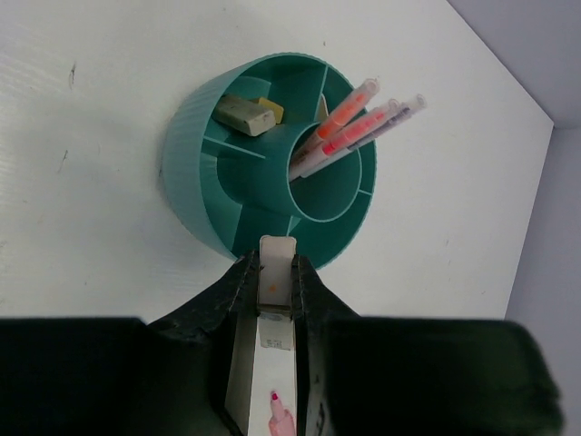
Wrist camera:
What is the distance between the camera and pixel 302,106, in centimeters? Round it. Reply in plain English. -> Pixel 302,106 lies at roughly 25 centimeters from the camera.
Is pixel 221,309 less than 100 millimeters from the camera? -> yes
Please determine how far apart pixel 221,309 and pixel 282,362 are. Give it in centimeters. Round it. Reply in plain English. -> distance from pixel 221,309 to pixel 282,362 is roughly 32 centimeters
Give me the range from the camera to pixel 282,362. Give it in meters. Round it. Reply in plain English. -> The estimated depth of pixel 282,362 from the camera is 0.38 meters.
